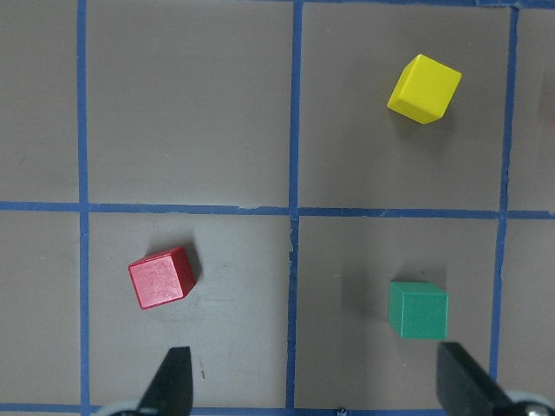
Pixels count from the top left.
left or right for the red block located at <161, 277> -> left
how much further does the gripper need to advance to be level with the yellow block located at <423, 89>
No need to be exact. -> approx. 27 cm
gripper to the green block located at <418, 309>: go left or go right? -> right
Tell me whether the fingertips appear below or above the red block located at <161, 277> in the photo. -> below
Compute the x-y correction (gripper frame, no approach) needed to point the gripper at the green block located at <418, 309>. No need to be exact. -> 13 cm right, 8 cm down
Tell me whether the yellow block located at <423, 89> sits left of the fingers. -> no
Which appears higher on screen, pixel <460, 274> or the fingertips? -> pixel <460, 274>
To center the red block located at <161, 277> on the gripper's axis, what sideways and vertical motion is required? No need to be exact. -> 14 cm left, 4 cm down
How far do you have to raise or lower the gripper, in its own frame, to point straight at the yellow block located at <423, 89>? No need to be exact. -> 15 cm up
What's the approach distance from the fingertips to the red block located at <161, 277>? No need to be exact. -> approx. 25 cm
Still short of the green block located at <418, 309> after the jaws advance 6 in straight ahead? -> yes
